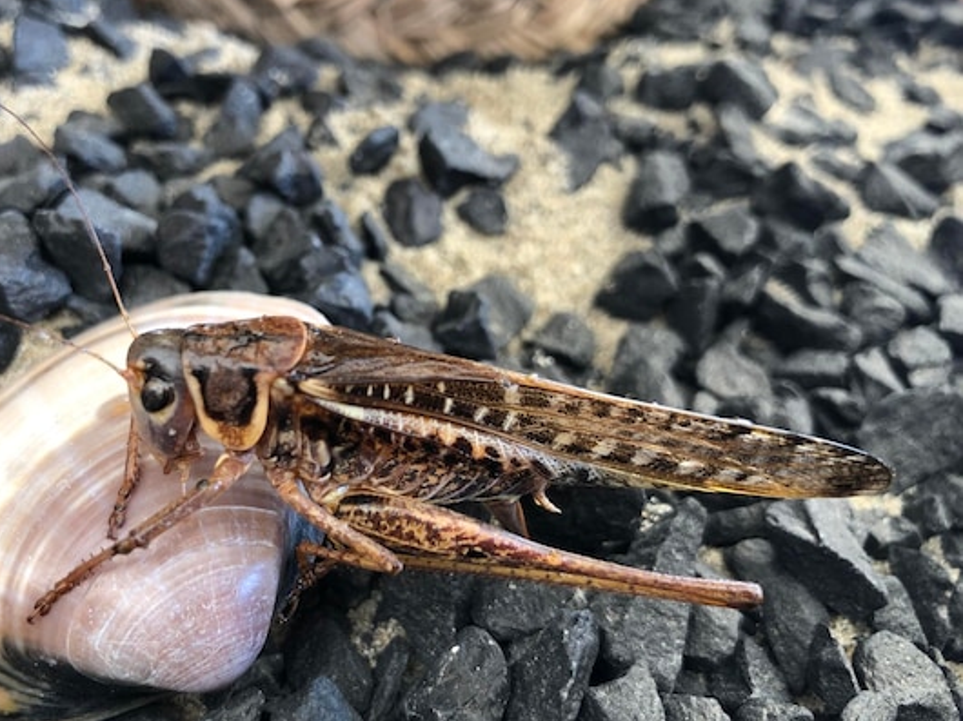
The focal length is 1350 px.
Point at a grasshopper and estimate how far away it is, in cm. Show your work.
Location: (436, 454)
Edges: (131, 425), (880, 491)
Size in the image = sqrt((880 - 131)**2 + (491 - 425)**2) = 752 px
Real size ~ 5.6 cm
Depth = focal length * real size / size in the image = 1350 * 5.6 / 752 = 10.1 cm
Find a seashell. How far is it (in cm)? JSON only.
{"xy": [37, 536], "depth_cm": 9.5}
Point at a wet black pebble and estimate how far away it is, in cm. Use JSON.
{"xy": [549, 681], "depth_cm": 9.6}
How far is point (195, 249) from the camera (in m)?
0.120
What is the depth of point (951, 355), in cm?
13.0
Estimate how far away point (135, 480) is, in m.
0.098
